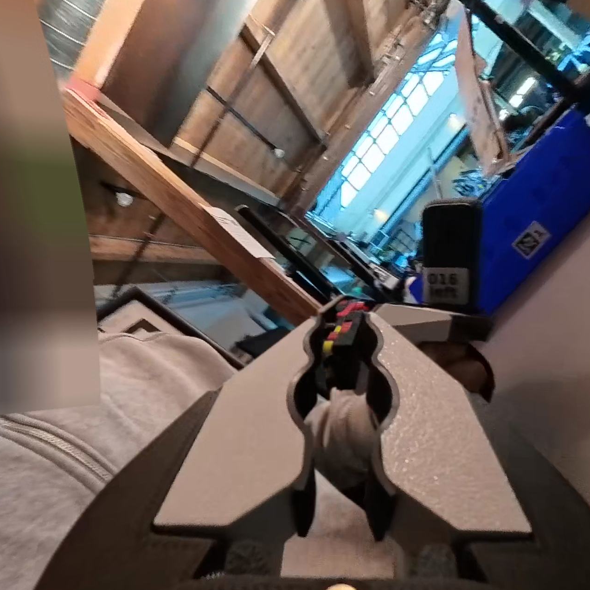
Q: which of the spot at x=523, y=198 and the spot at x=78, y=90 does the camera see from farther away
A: Probably the spot at x=78, y=90.
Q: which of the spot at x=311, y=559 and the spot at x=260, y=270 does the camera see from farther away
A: Probably the spot at x=260, y=270.
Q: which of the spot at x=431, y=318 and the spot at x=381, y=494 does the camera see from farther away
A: Probably the spot at x=431, y=318.
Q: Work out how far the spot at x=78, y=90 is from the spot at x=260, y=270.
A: About 1445 millimetres, straight-line.
